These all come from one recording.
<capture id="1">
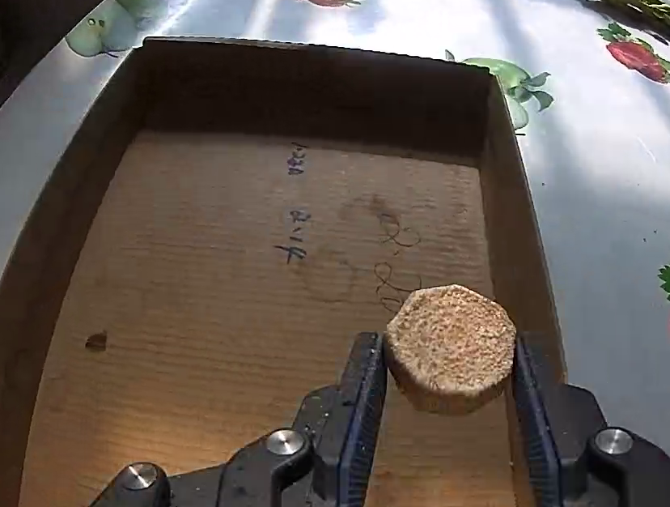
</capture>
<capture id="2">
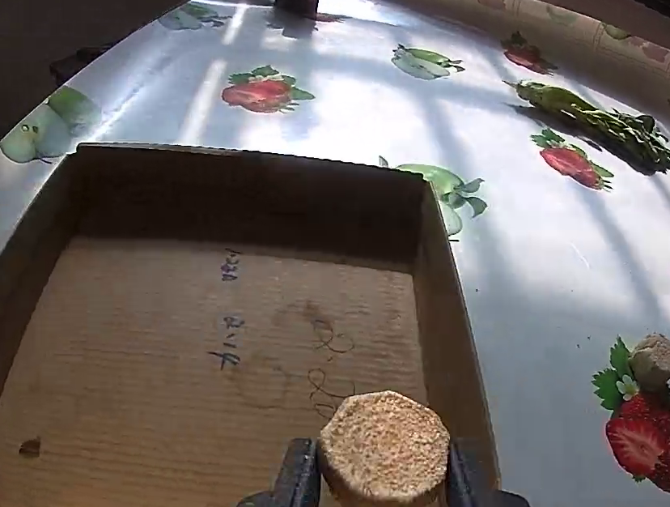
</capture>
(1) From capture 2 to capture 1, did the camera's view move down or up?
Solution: down
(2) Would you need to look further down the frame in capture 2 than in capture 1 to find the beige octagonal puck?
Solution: yes
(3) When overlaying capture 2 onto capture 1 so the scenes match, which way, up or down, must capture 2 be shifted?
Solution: up
